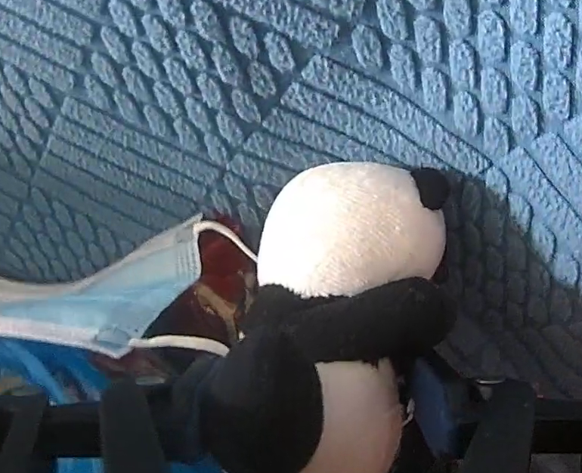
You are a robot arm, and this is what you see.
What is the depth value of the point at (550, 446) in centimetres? ~8.4 centimeters
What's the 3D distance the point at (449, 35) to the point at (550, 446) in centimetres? ~9.5 centimeters
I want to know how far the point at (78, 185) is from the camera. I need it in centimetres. ~21.1 centimeters
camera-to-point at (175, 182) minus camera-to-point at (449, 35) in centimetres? ~7.4 centimeters
